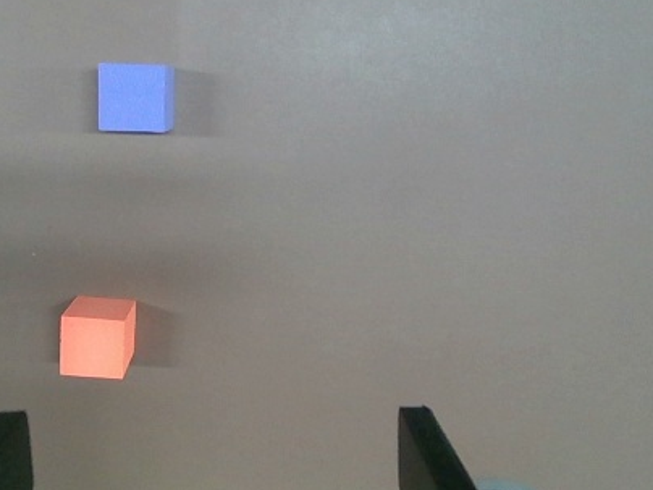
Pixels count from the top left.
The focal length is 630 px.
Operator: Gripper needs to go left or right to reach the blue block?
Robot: left
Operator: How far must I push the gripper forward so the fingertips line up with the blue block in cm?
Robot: 40.9
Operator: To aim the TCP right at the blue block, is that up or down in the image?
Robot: up
